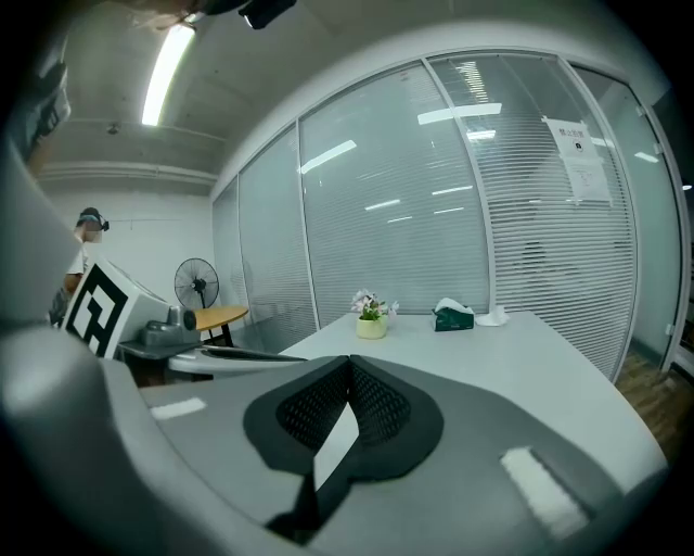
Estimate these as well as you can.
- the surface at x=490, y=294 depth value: 61 cm
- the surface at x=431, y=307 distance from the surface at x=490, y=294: 29 cm
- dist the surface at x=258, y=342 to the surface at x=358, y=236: 175 cm
